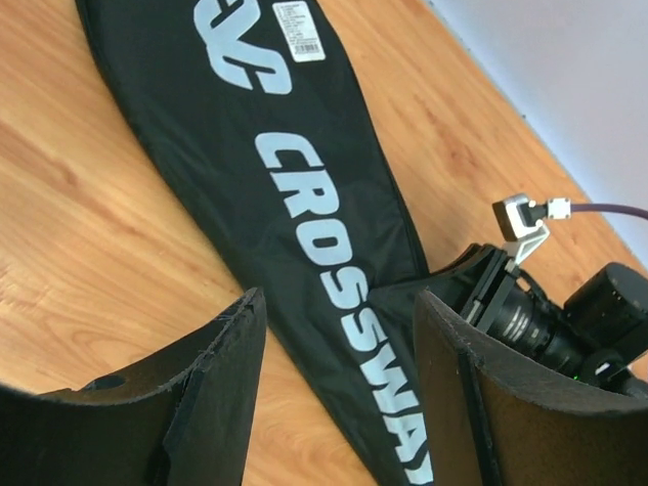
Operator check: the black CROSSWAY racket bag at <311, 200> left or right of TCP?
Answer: left
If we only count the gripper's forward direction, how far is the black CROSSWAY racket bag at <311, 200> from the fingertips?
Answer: 199 millimeters
